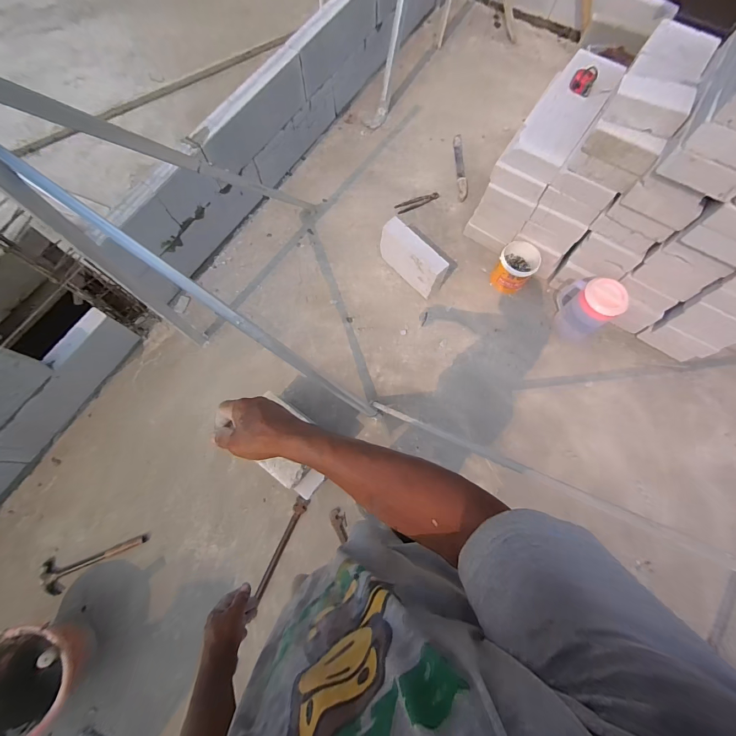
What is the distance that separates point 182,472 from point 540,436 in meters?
1.394

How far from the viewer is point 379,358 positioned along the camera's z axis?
4.766ft

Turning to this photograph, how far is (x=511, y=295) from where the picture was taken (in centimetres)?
156.1

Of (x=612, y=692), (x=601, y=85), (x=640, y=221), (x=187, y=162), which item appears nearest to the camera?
(x=612, y=692)

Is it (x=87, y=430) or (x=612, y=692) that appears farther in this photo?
(x=87, y=430)

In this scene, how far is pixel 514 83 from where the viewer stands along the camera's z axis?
78.72 inches

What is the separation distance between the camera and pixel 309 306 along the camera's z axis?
1526 millimetres

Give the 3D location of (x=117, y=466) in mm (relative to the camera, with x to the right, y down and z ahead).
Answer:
(-998, 392, 1383)

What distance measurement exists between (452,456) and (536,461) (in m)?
0.333

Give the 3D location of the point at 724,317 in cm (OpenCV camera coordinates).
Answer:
(123.3, -17.4, 120.1)

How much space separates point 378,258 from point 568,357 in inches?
36.12

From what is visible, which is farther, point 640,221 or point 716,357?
point 716,357

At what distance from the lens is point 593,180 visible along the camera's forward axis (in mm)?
1157

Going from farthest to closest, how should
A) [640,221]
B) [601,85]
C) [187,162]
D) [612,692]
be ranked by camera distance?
[601,85], [640,221], [187,162], [612,692]

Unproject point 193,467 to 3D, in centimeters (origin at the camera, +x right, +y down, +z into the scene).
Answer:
(-66.4, 38.0, 131.7)

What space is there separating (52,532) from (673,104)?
2.439 metres

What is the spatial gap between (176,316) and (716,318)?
77.13 inches

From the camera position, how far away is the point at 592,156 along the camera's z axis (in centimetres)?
110.2

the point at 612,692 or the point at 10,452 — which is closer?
the point at 612,692

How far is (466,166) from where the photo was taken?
1.779 m

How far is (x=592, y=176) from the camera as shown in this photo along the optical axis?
3.773 feet

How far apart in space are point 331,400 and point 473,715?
1.190 metres

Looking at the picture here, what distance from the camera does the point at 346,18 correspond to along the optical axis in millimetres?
1588
